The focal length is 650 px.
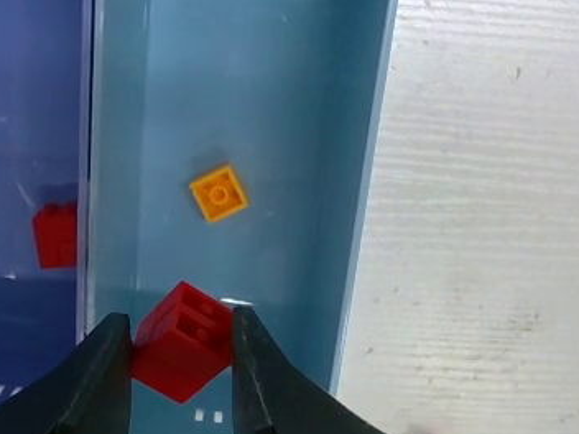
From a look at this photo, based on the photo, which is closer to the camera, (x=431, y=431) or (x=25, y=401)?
(x=25, y=401)

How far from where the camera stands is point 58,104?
0.229m

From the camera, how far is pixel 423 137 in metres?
0.244

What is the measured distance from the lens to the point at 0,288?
0.245 metres

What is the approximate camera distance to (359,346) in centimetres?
26.4

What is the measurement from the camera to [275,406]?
8.8 cm

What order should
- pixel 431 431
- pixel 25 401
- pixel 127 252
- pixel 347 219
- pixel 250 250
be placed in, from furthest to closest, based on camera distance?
1. pixel 431 431
2. pixel 250 250
3. pixel 127 252
4. pixel 347 219
5. pixel 25 401

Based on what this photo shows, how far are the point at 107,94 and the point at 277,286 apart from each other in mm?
110

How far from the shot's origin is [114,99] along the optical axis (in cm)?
18.1

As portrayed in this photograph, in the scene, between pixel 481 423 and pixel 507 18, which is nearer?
pixel 507 18

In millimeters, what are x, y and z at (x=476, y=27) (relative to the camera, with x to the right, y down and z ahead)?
(63, -65, 235)

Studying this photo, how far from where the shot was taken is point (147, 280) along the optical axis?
24.8 cm

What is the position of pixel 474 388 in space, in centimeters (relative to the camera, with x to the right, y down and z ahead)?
(7.4, 7.0, 27.1)

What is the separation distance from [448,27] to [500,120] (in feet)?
0.127

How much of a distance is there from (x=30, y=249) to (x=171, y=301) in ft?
0.384

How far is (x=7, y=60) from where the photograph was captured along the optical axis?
0.224m

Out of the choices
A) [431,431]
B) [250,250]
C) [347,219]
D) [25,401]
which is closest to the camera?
[25,401]

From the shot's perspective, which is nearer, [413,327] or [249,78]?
[249,78]

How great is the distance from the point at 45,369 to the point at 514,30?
21.2 cm

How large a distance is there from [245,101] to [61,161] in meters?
0.072

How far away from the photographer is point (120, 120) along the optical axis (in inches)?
7.58

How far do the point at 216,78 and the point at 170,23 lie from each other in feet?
0.080

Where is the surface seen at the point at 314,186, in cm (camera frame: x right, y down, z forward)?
(0.9, -1.1, 24.2)
